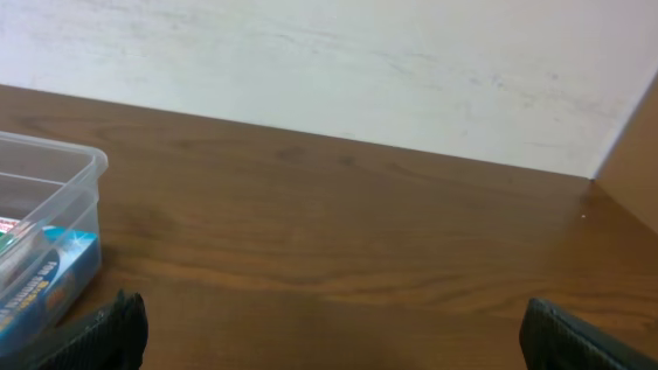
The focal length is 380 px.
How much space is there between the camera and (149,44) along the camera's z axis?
54.1 centimetres

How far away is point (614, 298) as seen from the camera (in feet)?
1.29

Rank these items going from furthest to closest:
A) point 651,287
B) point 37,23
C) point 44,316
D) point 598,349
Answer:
point 37,23
point 651,287
point 44,316
point 598,349

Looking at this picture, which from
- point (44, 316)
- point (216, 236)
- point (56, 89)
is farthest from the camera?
point (56, 89)

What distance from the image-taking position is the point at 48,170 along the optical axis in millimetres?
286

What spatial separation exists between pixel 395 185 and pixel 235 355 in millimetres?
322

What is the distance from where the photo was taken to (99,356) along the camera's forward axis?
0.255ft

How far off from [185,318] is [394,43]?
46.1 centimetres

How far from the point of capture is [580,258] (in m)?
0.45

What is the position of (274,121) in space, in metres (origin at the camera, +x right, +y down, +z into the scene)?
(-0.088, -0.101, 0.610)

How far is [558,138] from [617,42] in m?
0.16

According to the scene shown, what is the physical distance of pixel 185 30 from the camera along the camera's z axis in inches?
20.96

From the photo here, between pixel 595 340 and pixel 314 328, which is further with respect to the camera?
pixel 314 328

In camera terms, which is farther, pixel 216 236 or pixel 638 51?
pixel 638 51

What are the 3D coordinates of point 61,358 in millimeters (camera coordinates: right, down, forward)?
(-48, 31, 67)

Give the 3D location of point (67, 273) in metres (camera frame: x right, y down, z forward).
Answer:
(-0.179, 0.061, 0.259)

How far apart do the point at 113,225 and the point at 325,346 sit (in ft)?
0.74

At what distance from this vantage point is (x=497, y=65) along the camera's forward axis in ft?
1.90

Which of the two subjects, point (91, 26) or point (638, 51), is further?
point (638, 51)

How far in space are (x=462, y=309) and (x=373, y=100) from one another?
363 mm

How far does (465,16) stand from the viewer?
54.4cm

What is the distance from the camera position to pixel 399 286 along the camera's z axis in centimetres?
35.0

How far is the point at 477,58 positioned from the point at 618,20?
0.706 feet
